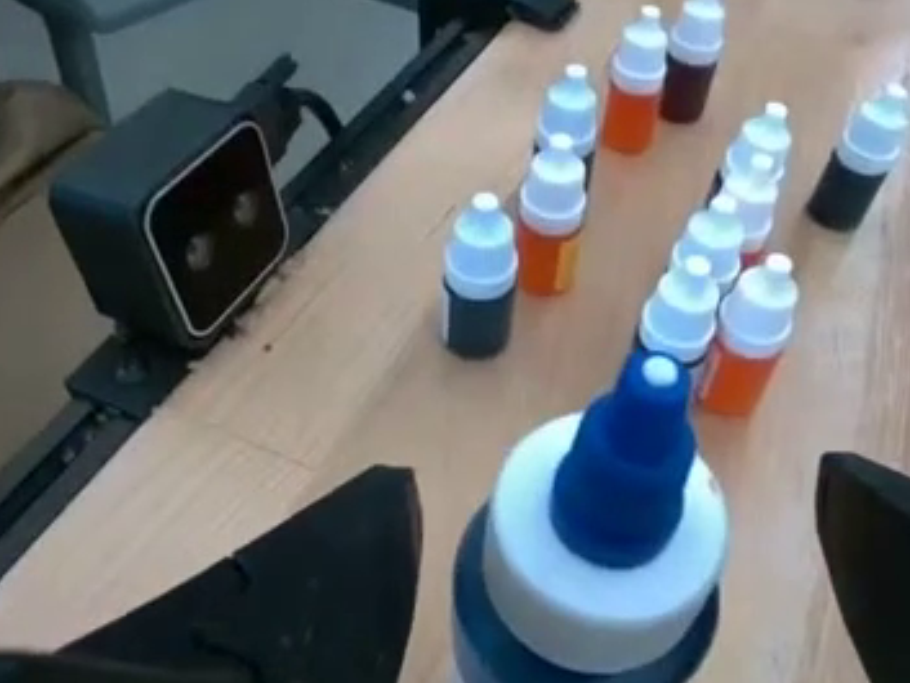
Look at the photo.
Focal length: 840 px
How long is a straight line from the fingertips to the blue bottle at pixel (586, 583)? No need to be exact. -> 2 centimeters
